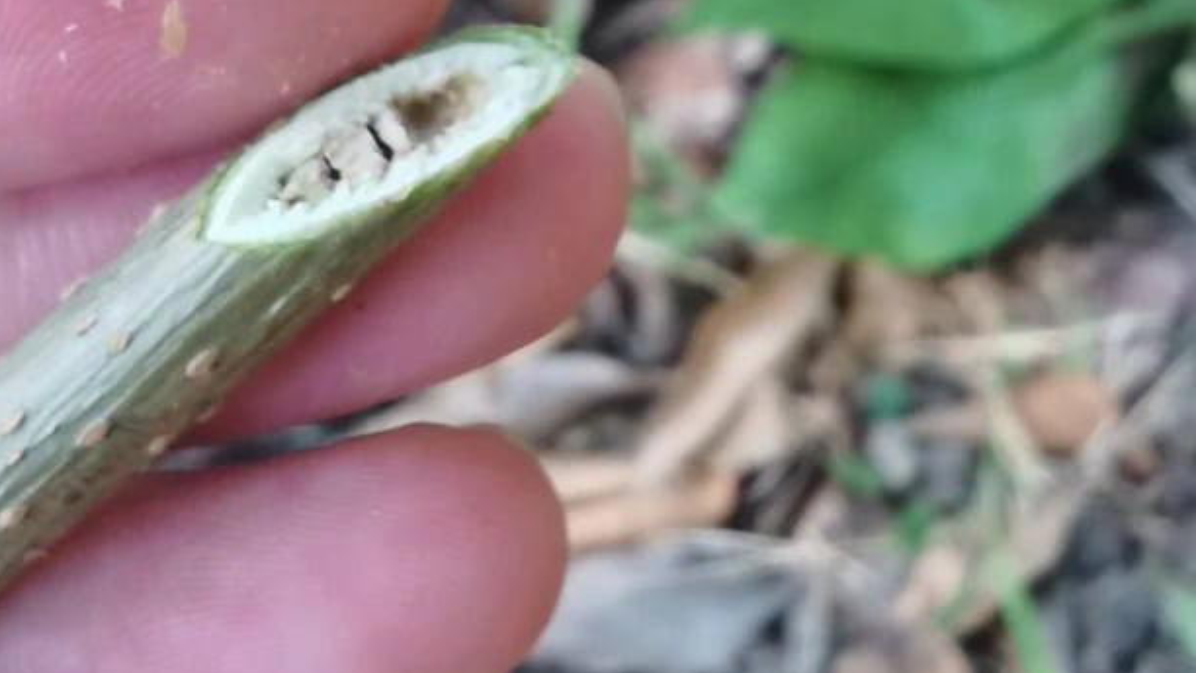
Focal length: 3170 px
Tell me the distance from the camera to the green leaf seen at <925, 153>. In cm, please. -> 34.2cm.
